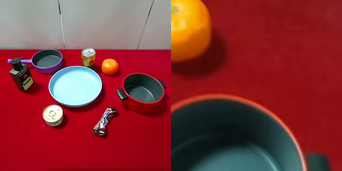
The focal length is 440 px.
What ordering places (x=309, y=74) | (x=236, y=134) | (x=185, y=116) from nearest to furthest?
1. (x=185, y=116)
2. (x=236, y=134)
3. (x=309, y=74)

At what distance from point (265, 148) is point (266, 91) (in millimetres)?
69

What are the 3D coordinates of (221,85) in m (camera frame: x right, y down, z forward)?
(-0.037, 0.000, 0.468)

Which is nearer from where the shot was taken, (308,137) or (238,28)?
(308,137)

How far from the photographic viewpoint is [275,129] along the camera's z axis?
0.390 m

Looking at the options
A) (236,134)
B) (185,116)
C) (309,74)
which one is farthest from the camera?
(309,74)

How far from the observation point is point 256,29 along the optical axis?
0.510 metres

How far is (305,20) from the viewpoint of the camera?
52.4 cm

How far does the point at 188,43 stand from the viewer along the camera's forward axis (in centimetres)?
44.4

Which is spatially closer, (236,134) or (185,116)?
(185,116)

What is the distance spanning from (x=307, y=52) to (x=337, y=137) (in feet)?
0.347

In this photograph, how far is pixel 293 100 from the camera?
1.535 feet

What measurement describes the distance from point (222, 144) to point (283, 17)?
176mm

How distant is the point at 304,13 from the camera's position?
529 millimetres

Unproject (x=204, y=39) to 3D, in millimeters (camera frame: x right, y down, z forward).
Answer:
(-53, -47, 457)

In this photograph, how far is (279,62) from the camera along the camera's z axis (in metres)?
0.491

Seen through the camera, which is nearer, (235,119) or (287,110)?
(235,119)

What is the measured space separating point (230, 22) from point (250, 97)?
0.099 meters

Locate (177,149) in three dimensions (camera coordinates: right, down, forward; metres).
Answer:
(-0.076, 0.062, 0.424)

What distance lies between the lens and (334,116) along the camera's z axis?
0.463 m

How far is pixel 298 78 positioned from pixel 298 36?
56 mm

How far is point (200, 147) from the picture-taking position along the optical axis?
1.404ft

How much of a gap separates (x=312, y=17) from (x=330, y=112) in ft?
0.406
